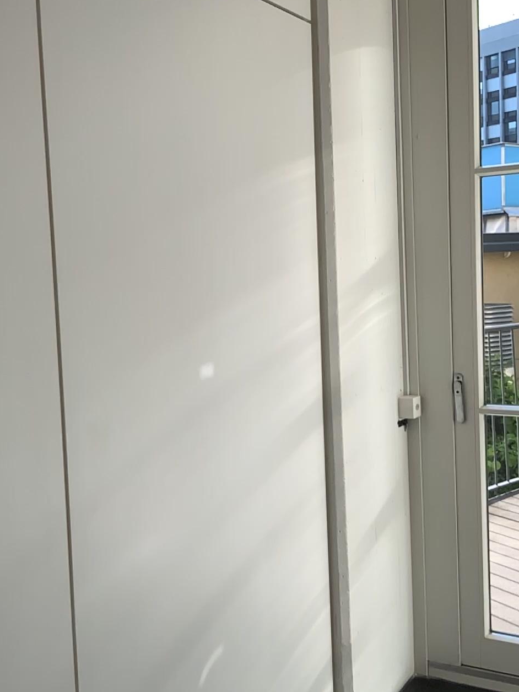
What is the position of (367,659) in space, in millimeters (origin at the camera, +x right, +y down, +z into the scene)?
(341, 990, 2809)

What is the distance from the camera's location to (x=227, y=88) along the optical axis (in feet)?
7.04

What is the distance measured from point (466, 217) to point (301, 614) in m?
1.36

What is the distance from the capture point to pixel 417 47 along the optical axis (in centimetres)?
293

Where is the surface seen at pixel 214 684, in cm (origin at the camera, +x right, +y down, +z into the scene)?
(-11, 81, 212)

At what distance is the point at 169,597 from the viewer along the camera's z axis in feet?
6.42

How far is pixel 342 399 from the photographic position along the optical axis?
105 inches

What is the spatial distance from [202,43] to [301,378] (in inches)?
38.0

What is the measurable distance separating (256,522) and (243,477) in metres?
0.14

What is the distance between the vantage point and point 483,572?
9.93 feet

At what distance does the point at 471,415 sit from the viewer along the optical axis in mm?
2969

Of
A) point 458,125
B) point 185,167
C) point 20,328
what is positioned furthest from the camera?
point 458,125

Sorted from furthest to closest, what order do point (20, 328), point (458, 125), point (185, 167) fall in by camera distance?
point (458, 125) > point (185, 167) > point (20, 328)

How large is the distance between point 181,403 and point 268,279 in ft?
1.67

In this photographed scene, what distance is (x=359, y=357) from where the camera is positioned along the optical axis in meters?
2.76

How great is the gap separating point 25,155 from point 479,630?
231 centimetres

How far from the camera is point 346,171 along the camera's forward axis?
106 inches

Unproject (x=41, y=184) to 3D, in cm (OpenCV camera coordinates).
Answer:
(-40, -29, 158)

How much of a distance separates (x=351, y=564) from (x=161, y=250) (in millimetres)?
1282

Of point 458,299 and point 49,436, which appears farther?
point 458,299

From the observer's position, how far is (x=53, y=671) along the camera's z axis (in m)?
1.62
